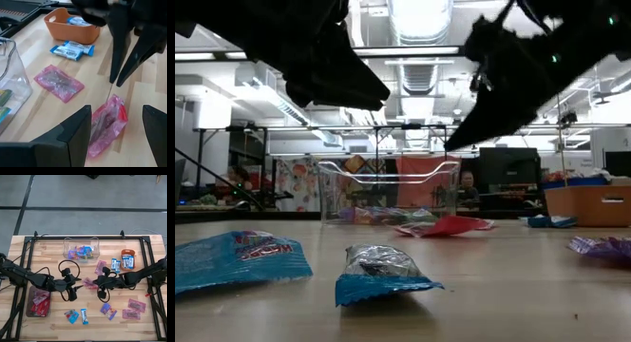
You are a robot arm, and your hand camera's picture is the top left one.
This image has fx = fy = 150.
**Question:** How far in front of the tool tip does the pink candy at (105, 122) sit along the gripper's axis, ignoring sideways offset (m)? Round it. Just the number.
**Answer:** 0.12

